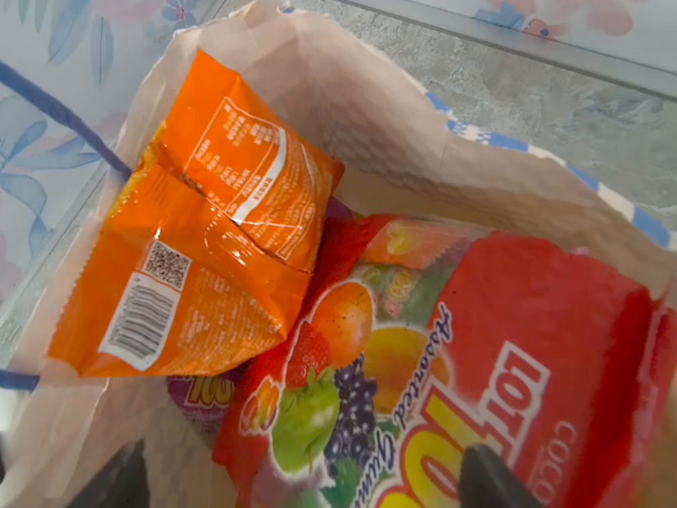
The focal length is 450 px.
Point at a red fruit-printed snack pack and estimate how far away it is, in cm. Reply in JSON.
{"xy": [495, 340], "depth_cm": 12.9}
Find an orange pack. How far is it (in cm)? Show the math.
Pixel: (209, 257)
Edge pixels: (110, 210), (300, 308)
Apparent size = sqrt((300 - 110)^2 + (308 - 210)^2) = 214 px
Real size: about 7.7 cm
Distance = focal length * real size / apparent size = 450 * 7.7 / 214 = 16.2 cm
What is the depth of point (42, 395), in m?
0.160
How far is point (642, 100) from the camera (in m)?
0.405
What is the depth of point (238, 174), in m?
0.161
